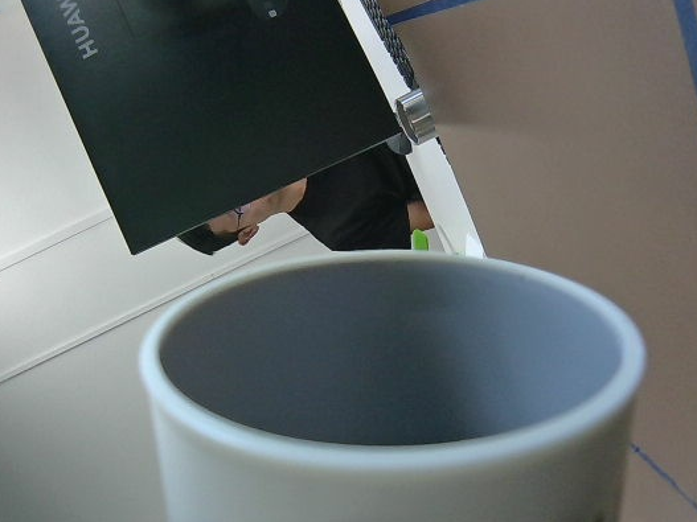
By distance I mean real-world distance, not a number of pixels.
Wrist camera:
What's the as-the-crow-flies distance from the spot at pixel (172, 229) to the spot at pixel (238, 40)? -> Measured in 3D, the distance from the spot at pixel (172, 229) to the spot at pixel (238, 40) is 8.7 inches.
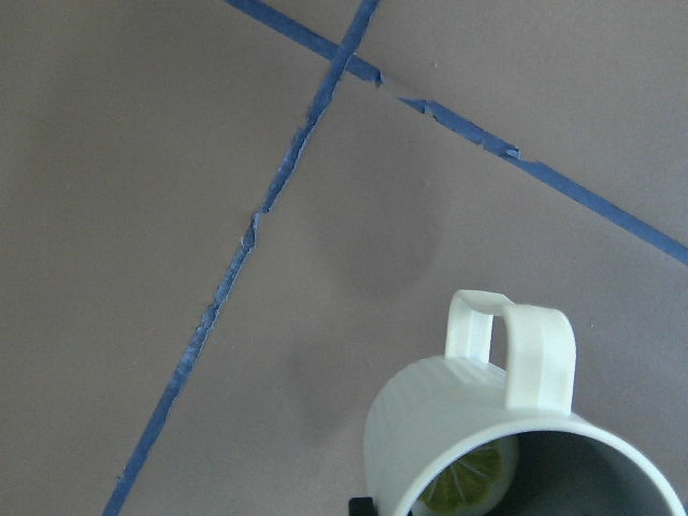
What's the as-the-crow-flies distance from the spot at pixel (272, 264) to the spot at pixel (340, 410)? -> Measured in 3D, the distance from the spot at pixel (272, 264) to the spot at pixel (340, 410) is 4.4 inches.
